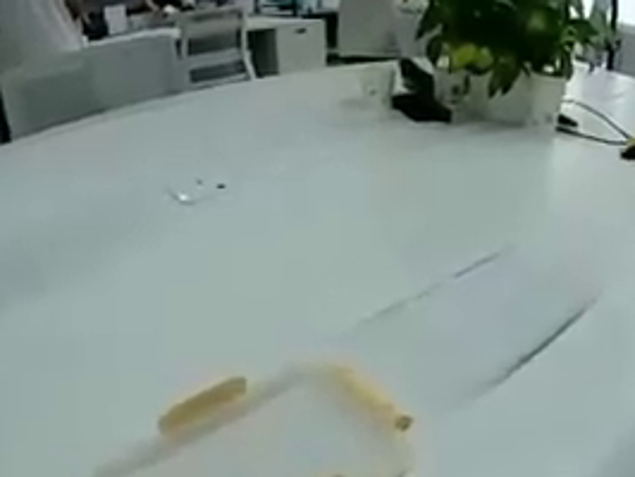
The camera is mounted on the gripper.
Input: between point (x=366, y=473) and point (x=8, y=351) which is further from camera
Output: Point (x=8, y=351).
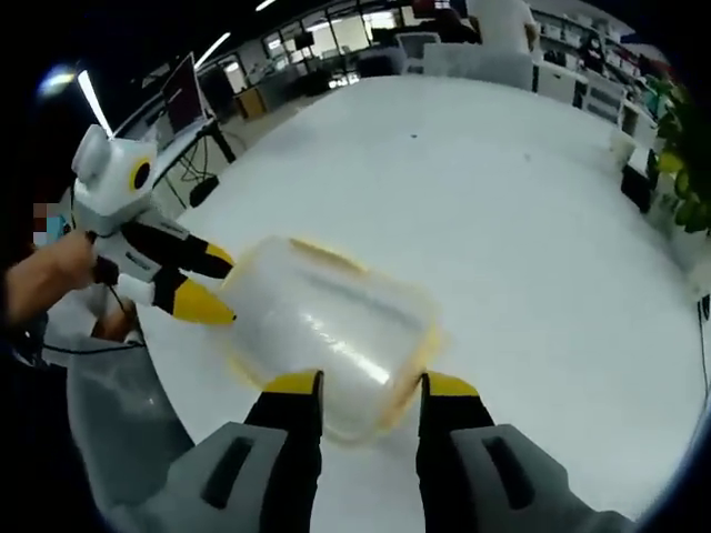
Input: between point (x=528, y=160) and point (x=199, y=220) which is further from camera
Output: Point (x=199, y=220).
